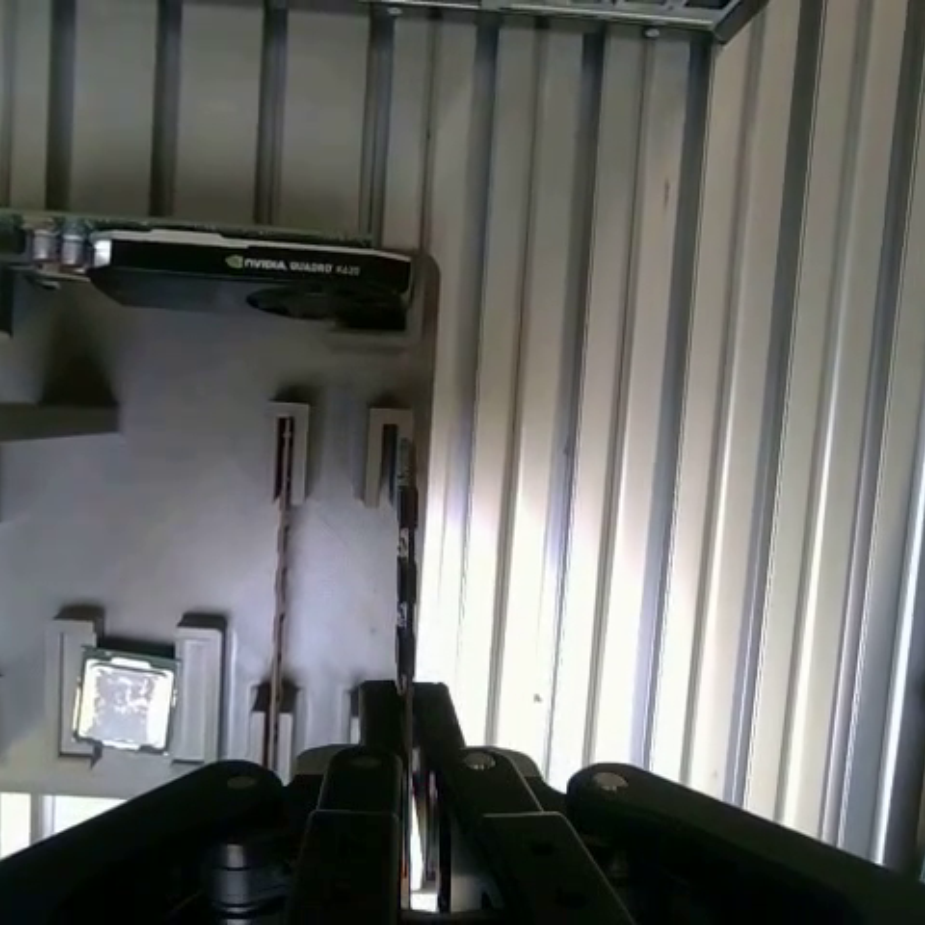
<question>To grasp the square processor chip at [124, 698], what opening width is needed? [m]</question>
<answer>0.035 metres</answer>
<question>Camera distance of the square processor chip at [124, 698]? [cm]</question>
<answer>28.0 centimetres</answer>
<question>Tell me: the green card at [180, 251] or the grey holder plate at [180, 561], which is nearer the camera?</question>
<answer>the green card</answer>
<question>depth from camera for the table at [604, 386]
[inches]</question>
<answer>11.4 inches</answer>
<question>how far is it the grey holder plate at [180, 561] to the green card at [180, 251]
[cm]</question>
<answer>12.5 centimetres</answer>
